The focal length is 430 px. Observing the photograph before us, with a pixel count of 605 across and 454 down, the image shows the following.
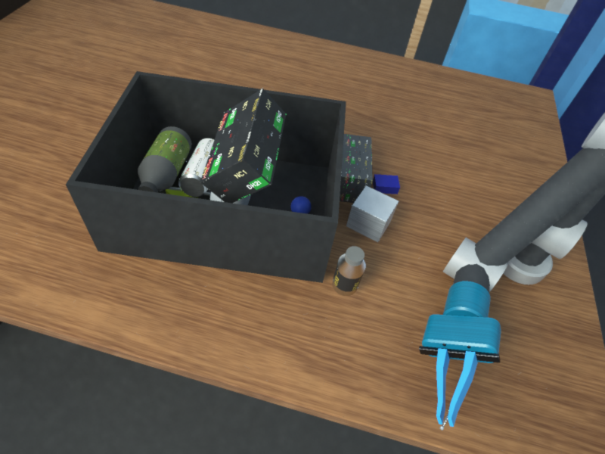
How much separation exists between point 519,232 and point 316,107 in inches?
16.54

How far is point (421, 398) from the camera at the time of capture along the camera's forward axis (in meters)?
0.651

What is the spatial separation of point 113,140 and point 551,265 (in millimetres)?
814

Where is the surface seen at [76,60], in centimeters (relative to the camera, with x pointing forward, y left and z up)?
(109.9, 57.8, 42.5)

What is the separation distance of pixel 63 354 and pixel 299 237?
1189 millimetres

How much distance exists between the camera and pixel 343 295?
747 millimetres

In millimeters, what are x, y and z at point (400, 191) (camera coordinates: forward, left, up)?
(918, -210, 75)

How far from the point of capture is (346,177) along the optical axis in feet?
2.718

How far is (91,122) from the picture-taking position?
960 millimetres

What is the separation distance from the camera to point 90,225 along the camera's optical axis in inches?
27.39

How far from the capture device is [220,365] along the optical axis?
65.2 cm

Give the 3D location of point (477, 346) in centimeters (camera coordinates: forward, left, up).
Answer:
(59.9, -24.4, -16.6)

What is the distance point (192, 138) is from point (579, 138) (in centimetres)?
193.0

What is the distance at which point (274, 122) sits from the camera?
707 millimetres

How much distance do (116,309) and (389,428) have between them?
0.459 meters

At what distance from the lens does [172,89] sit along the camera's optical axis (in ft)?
2.699

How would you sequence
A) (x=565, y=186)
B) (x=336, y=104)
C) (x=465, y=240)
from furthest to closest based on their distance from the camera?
(x=336, y=104) > (x=465, y=240) > (x=565, y=186)

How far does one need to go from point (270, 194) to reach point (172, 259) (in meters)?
0.239

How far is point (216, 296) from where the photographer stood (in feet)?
2.372

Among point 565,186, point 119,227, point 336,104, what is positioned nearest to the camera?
point 565,186

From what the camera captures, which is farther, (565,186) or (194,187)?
(194,187)

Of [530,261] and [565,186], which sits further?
[530,261]
